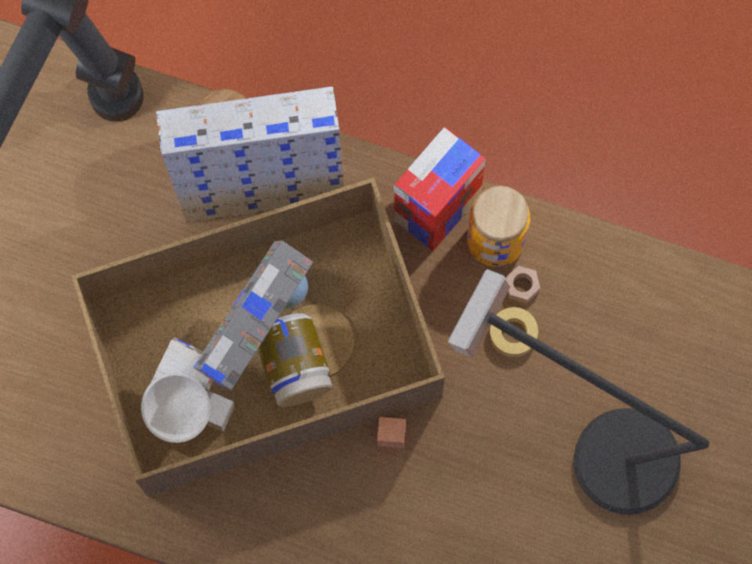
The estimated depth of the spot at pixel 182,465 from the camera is 2.42 meters.
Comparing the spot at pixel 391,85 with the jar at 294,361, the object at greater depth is the spot at pixel 391,85.
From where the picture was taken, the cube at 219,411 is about 2.51 meters away.
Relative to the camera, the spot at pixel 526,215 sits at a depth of 2.48 meters.
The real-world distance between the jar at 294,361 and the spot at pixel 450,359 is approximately 0.21 meters.
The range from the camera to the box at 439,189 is 2.46 meters.
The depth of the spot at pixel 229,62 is 3.42 meters.
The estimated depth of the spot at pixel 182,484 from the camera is 2.53 meters.
